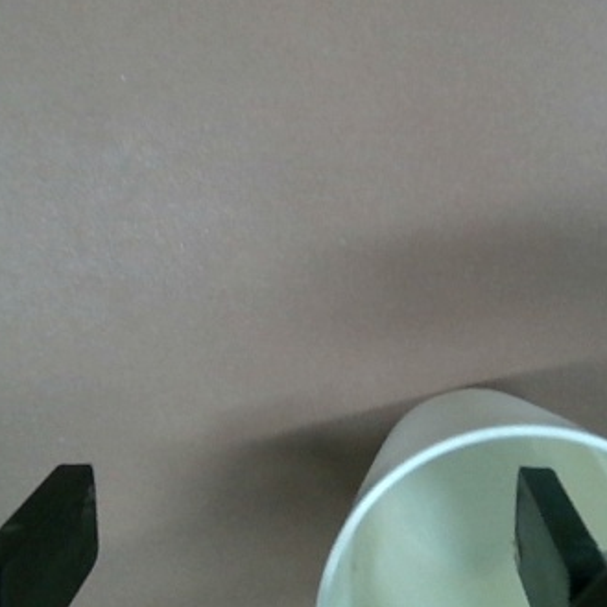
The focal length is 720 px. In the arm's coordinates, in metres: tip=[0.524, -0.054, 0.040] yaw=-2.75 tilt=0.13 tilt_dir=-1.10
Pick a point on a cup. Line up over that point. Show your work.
Cup: pixel (421, 587)
Where the gripper would land: (318, 454)
Offset right in the picture ≈ 0.029 m
Offset up in the picture ≈ -0.036 m
Picture right, in the arm's axes = (cos(yaw), sin(yaw)) = (cos(-2.75), sin(-2.75)) = (-0.924, -0.382)
Picture up, in the arm's axes = (-sin(yaw), cos(yaw)) = (0.382, -0.924)
Move = offset right × picture right + offset up × picture up = 0.029 × (-0.924, -0.382) + (-0.036) × (0.382, -0.924) = (-0.041, 0.022) m
Target = tip + move = (0.524, -0.054) + (-0.041, 0.022) = (0.483, -0.032) m
Distance to move = √((-0.041)² + 0.022²) = 0.047 m
Lined up to begin with (within 0.02 m)? 0.047 ≥ 0.02, so no
